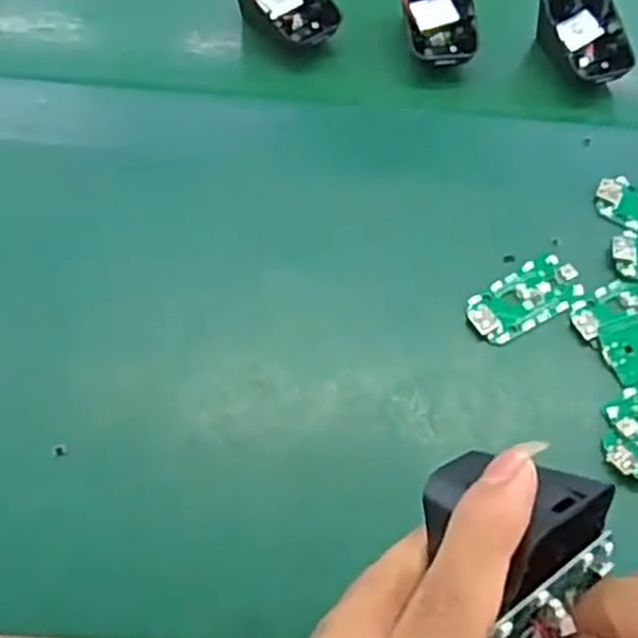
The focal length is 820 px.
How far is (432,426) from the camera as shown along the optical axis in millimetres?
379

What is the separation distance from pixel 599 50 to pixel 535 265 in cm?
16.9

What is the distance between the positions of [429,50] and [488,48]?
0.33 metres

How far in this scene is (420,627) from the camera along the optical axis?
0.18 meters

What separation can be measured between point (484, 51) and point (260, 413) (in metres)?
0.55

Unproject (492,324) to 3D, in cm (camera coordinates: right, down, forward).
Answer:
(8.7, 0.3, 39.8)

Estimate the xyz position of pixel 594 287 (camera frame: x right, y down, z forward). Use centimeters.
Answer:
(14.3, -1.6, 41.0)

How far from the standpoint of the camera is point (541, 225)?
432mm

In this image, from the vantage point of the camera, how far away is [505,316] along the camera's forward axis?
40.3cm

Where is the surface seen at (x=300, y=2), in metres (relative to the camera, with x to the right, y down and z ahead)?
(-0.011, -0.202, 0.515)

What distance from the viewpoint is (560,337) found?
1.308ft

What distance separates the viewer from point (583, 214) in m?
0.43

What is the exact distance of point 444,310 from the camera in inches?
16.07

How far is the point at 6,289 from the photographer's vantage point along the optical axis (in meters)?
0.42

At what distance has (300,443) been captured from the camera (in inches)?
14.99

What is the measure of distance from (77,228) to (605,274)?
27.9 centimetres
